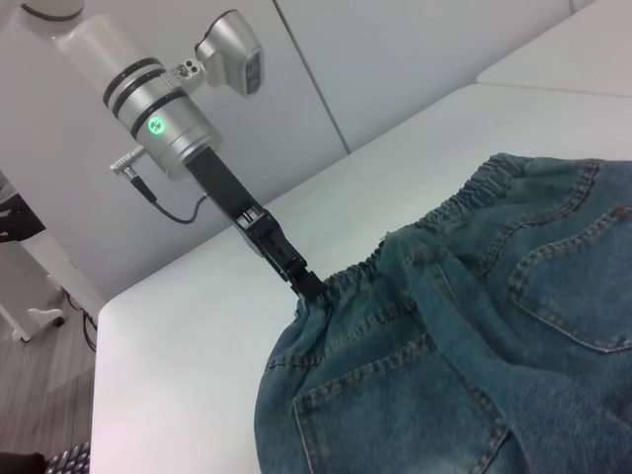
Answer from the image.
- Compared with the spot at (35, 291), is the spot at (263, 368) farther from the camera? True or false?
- false
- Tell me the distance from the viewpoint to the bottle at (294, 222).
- no bottle in this image
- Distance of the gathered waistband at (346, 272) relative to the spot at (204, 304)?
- 20.3 centimeters
